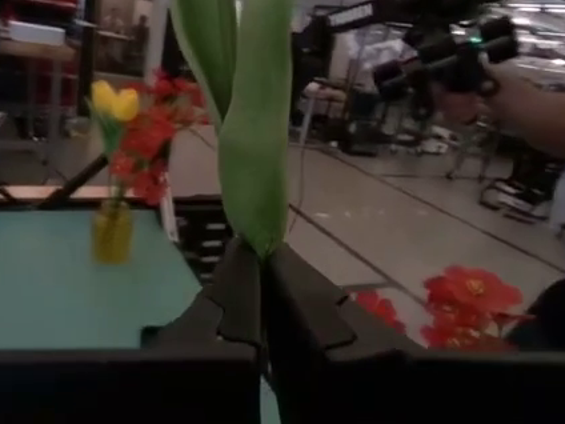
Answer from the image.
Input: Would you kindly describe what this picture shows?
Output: A dark gripper holds a green stem with leaves beside a table with a vase of flowers, with more red flowers at the lower right and a cluttered workspace behind.
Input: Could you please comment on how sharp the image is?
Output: Rather blurry, especially the background.
Input: how long is the yellow vase at column 113, row 232
(in millimeters) Roughly is fine. Say it as you would aloud.
Output: one hundred sixteen millimetres
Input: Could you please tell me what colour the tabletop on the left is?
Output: The tabletop is a pale blue-green.
